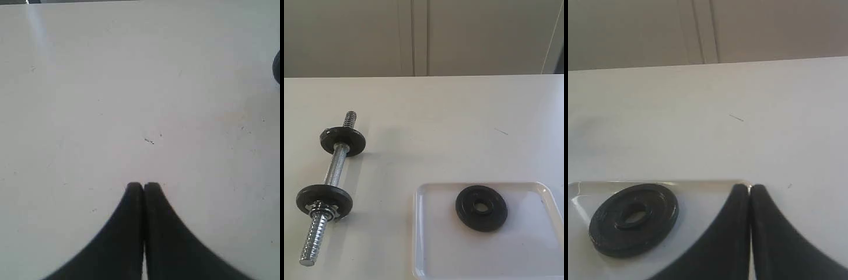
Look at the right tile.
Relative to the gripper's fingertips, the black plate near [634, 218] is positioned 0.124 meters to the left, 0.137 meters down and 0.169 meters forward.
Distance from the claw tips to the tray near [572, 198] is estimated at 0.320 meters.
